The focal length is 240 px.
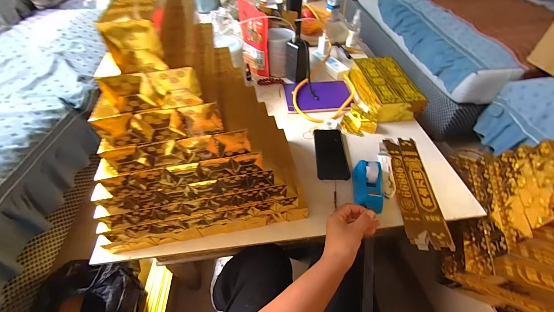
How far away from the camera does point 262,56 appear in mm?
824

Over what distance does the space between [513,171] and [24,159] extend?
53.10 inches

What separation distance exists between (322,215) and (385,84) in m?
0.46

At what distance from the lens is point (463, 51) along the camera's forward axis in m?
1.14

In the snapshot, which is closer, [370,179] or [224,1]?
[370,179]

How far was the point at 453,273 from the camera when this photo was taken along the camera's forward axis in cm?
54.0

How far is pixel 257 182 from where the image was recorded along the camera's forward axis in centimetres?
38.9

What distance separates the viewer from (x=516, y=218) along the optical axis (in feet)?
1.51

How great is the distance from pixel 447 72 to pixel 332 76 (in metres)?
0.71

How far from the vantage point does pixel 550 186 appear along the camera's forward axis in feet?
1.33

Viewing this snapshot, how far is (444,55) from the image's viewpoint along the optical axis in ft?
3.94

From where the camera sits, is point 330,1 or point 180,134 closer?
point 180,134

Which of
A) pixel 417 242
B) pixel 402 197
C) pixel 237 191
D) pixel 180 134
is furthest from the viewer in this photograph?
pixel 402 197

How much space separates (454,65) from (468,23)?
1.346ft

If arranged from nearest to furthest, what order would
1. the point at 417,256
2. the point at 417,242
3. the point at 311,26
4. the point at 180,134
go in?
the point at 180,134, the point at 417,242, the point at 417,256, the point at 311,26

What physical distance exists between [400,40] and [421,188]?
1.33 meters

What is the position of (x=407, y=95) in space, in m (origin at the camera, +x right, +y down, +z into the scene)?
(0.367, -0.171, 0.682)

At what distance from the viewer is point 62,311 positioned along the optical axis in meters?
0.79

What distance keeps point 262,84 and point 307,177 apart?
418mm

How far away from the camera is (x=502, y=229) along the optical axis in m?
0.47

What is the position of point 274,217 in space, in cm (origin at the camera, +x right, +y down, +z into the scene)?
(-0.6, 12.7, 49.9)

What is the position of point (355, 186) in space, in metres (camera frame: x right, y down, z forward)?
(0.175, 0.068, 0.542)

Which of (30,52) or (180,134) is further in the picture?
(30,52)
